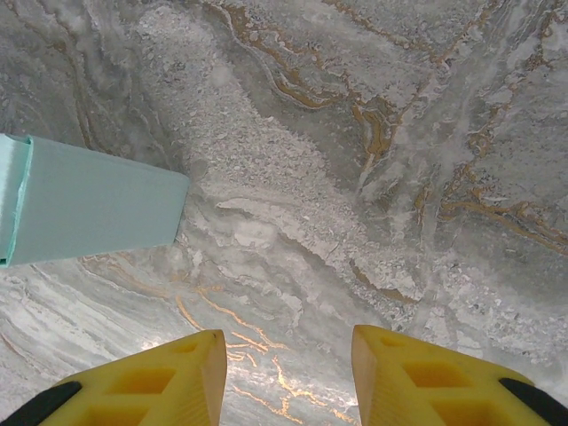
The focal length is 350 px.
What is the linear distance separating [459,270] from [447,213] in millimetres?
29

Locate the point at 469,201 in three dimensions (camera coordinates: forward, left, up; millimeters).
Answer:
(172, -92, 6)

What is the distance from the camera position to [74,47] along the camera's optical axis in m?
0.219

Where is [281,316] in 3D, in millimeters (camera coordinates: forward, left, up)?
(192, 2, -57)

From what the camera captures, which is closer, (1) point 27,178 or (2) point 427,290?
(1) point 27,178

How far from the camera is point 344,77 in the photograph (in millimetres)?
184

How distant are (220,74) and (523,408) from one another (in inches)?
7.74

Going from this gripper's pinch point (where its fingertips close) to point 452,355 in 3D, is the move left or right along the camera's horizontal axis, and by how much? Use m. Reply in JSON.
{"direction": "right", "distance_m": 0.034}

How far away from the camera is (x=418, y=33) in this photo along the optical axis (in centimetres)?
17.6

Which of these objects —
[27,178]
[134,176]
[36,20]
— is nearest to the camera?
[27,178]

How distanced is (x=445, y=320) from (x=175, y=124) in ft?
0.602

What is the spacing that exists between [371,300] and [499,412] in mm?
128

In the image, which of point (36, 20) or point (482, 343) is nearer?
point (482, 343)

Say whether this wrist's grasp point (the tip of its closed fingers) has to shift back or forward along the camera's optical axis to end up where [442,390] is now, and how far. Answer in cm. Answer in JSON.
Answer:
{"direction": "back", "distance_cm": 3.4}

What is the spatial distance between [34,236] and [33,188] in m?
0.016

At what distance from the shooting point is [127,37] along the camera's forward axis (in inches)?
8.31

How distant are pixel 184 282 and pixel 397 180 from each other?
133 mm

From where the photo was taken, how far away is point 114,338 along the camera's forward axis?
0.703 ft

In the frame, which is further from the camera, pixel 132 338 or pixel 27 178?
pixel 132 338

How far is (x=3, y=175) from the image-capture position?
10.4 cm

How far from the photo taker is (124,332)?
0.698ft

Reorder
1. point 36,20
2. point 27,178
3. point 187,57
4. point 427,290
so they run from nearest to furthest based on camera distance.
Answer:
1. point 27,178
2. point 427,290
3. point 187,57
4. point 36,20

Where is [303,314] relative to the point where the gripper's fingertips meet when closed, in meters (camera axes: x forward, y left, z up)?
(0.096, -0.009, -0.020)

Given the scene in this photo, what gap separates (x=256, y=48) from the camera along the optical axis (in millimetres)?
194

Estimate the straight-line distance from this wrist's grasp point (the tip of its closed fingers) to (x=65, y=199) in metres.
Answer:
0.093

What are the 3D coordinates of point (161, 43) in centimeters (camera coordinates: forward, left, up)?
(20.6, 7.4, 10.2)

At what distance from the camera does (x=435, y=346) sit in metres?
0.077
